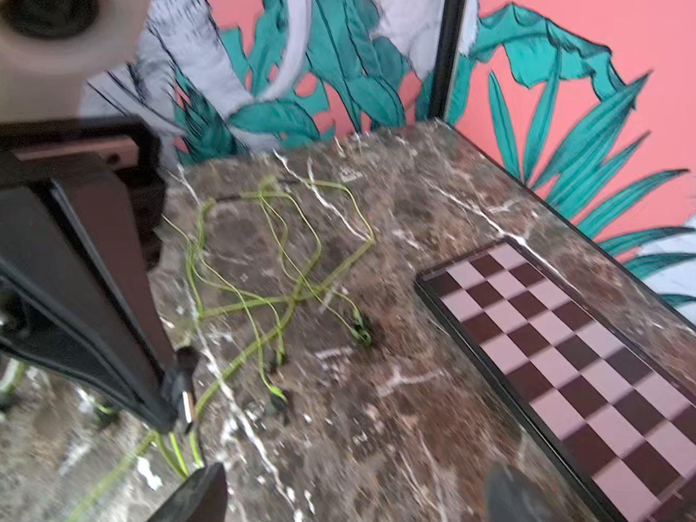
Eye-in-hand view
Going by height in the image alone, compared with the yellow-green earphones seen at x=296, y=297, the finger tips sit lower.
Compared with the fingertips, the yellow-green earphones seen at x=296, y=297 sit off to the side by 7 centimeters left.
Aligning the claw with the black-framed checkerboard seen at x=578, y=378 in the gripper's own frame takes 20 centimeters right and 13 centimeters down.
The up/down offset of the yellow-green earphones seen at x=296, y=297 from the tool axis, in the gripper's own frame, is 12 centimeters down.
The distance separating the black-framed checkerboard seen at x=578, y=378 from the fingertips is 31 centimeters.
